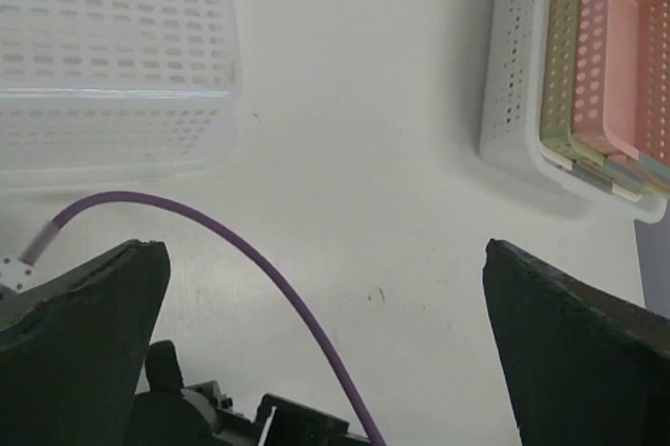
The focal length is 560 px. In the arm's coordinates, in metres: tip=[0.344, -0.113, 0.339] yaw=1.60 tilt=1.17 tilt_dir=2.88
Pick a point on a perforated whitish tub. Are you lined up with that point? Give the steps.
Perforated whitish tub: at (51, 23)
Going straight down, the gripper lands at: (88, 278)
Gap right in the image ≈ -0.053 m
Gap up in the image ≈ 0.146 m
Image right, in the arm's axes = (cos(yaw), sin(yaw)) = (cos(1.60), sin(1.60)) = (-0.029, 1.000)
Image up, in the arm's axes = (-sin(yaw), cos(yaw)) = (-1.000, -0.029)
Move = gap right · image right + gap up · image up = -0.053 · (-0.029, 1.000) + 0.146 · (-1.000, -0.029) = (-0.144, -0.057) m
Goal = tip + move = (0.344, -0.113) + (-0.144, -0.057) = (0.200, -0.170) m
Distance to move = √((-0.144)² + (-0.057)²) = 0.155 m
Lined up (within 0.02 m)? 0.155 ≥ 0.02, so no
